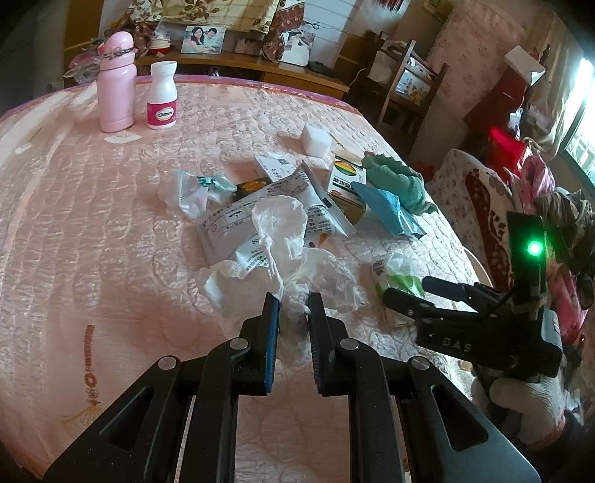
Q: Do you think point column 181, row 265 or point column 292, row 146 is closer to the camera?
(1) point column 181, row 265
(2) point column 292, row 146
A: 1
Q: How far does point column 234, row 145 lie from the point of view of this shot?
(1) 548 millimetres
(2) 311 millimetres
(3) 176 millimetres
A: 2
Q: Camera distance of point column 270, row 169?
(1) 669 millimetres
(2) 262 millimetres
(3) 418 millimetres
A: 2
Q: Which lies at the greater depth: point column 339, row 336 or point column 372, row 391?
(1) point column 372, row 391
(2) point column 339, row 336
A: 2
